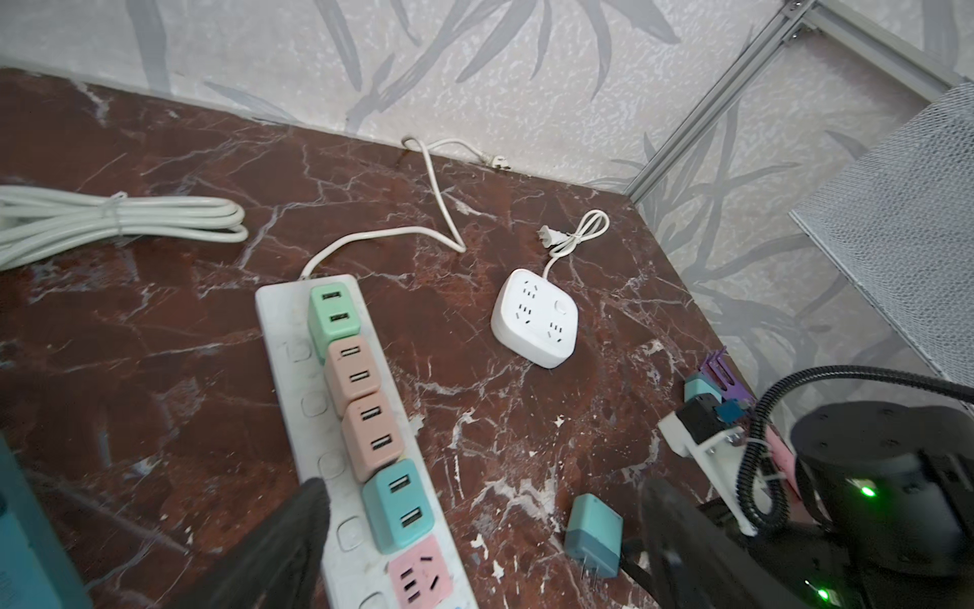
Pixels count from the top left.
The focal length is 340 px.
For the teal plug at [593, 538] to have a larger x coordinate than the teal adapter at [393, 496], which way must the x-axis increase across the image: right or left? right
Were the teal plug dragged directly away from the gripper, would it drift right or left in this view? right
